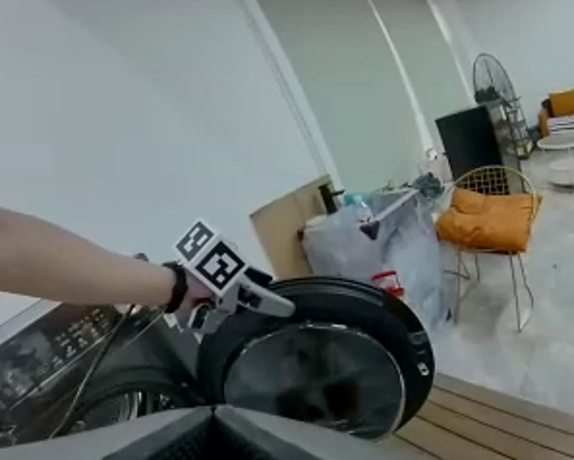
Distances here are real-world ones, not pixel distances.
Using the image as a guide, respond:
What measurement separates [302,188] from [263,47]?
903 millimetres

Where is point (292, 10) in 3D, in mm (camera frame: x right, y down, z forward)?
(124, -1755, 2113)

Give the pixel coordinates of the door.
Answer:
(337, 372)

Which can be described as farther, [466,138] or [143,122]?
[466,138]

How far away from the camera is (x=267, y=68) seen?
1674mm

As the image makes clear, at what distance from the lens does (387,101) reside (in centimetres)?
276.7

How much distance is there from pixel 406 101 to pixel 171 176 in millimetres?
2717

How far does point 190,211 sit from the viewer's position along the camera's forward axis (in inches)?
52.97

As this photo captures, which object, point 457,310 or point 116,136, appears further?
point 457,310

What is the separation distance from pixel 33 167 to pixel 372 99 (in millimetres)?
2640

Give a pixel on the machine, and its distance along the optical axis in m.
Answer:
[20,364], 0.300 m

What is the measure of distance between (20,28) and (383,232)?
1.94 m

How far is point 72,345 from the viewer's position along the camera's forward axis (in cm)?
37.9

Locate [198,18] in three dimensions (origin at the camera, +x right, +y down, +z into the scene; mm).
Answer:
(-436, -1213, 1422)

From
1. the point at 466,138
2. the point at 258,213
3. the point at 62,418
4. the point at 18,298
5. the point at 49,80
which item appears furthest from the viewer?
the point at 466,138

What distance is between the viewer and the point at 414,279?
4.709ft

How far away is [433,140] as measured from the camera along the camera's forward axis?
3.30m

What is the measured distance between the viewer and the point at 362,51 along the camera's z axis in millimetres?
2601

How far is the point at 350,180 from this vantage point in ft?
7.62
